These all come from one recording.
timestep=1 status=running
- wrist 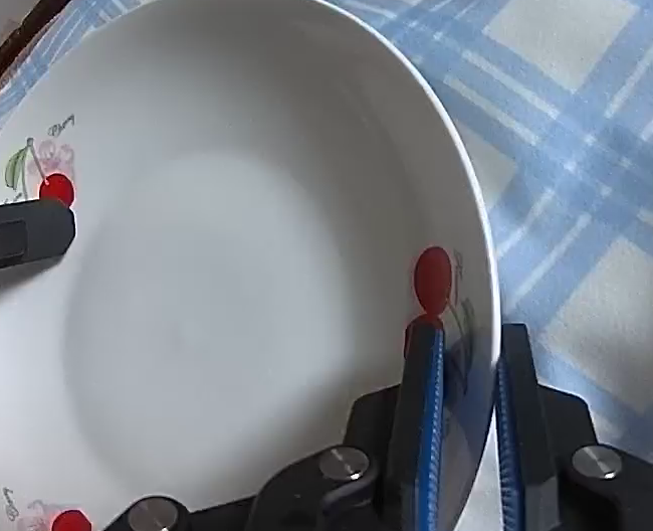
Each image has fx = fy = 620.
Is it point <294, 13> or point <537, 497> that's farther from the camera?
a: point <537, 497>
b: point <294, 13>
b: point <294, 13>
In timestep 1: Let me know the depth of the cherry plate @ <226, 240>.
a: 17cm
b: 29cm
a: 17cm
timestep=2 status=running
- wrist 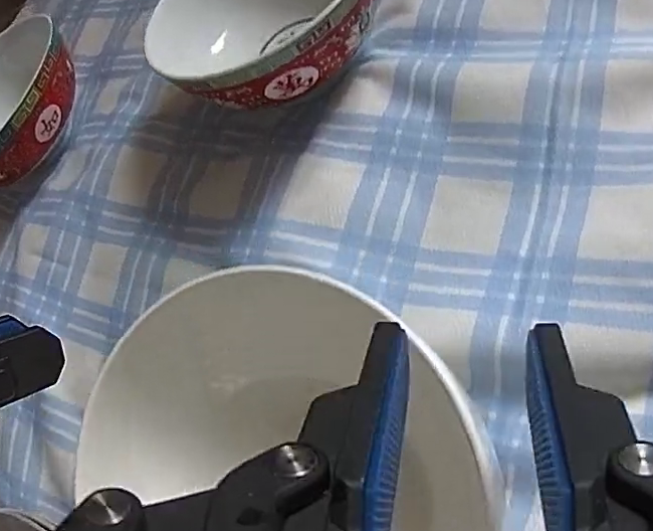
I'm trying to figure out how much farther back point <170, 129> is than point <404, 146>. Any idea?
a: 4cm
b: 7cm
b: 7cm
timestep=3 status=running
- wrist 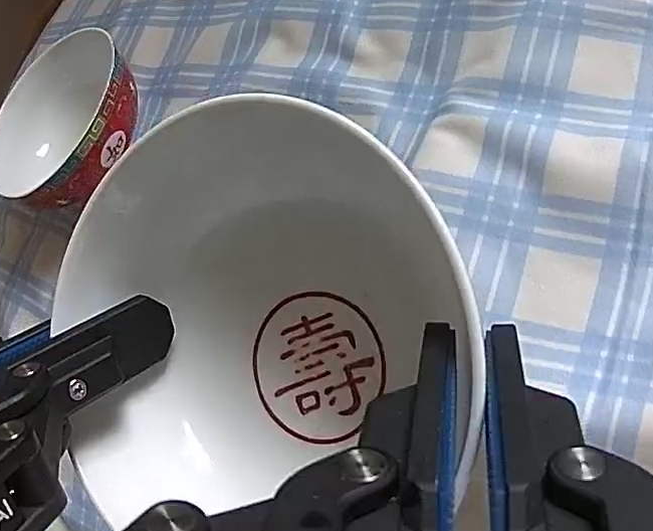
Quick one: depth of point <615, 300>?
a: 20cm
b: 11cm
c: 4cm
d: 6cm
a: 20cm
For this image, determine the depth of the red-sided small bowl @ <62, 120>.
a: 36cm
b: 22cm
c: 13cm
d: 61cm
a: 36cm
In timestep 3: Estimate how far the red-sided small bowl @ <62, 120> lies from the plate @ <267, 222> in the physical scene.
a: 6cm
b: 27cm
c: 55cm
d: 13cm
b: 27cm
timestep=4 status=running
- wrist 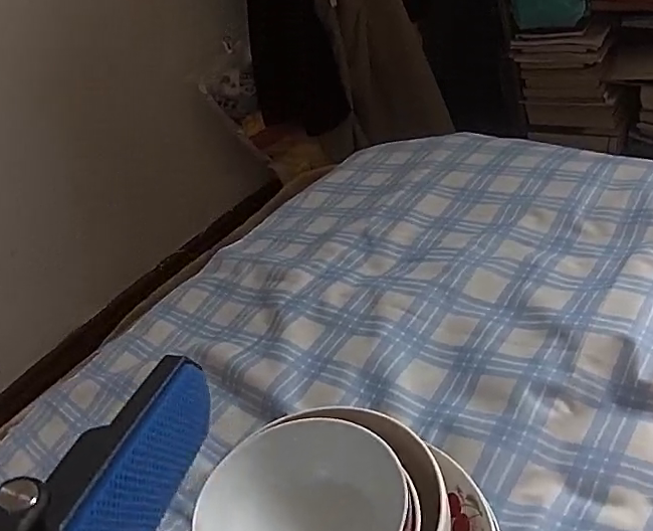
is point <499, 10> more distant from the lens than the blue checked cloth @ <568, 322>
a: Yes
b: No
a: Yes
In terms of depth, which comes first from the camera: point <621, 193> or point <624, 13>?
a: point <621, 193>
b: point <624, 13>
a: point <621, 193>
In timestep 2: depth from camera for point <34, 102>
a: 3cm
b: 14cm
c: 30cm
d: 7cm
c: 30cm
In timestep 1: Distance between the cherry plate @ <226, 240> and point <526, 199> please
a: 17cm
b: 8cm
b: 8cm
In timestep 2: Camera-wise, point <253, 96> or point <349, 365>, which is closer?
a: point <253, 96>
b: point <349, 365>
b: point <349, 365>
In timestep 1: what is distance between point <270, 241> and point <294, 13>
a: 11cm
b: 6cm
b: 6cm
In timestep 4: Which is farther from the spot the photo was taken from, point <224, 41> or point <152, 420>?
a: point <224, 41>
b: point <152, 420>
a: point <224, 41>
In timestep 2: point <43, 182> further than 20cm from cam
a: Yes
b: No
a: Yes
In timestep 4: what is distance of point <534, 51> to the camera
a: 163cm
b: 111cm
b: 111cm
